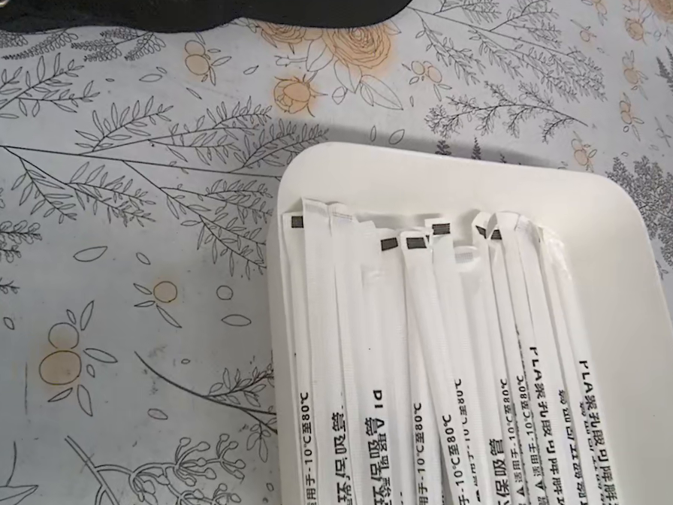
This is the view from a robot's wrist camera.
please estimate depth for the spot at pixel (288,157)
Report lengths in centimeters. roughly 22.5 cm
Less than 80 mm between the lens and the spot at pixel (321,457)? no
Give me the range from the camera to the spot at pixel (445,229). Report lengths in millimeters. roughly 235 mm
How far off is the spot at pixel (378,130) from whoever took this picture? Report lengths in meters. roughly 0.250 m
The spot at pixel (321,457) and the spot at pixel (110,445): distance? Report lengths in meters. roughly 0.073 m
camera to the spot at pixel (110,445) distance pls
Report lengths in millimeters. roughly 162 mm
